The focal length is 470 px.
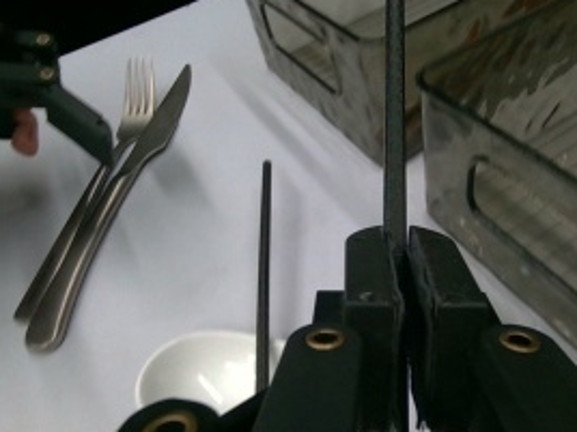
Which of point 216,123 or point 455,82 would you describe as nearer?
point 455,82

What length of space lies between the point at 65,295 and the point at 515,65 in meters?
0.241

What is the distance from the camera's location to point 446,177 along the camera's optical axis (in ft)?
0.610

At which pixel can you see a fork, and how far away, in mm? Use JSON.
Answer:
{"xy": [134, 91], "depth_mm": 342}

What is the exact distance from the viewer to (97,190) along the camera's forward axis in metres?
0.294

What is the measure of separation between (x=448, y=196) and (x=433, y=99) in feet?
0.152

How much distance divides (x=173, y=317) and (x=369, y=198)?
11.2 cm

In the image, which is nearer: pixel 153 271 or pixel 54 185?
pixel 153 271

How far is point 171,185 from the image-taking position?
289 millimetres

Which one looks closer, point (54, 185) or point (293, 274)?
point (293, 274)

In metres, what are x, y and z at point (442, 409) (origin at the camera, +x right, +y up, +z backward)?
(0.024, -0.030, -0.069)

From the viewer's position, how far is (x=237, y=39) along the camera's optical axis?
38.2cm

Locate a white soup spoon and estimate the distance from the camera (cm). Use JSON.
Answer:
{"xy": [199, 370], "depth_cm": 18.8}

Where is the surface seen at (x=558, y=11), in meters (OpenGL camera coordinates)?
(0.116, 0.089, -0.190)

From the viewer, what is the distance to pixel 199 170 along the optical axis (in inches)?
11.46

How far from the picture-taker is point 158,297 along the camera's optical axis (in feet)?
0.775

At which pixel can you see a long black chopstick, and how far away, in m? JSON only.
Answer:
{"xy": [392, 102], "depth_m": 0.132}

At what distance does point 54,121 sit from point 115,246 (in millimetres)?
70

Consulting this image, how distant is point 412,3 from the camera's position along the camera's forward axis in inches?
13.95

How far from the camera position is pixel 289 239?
0.238m
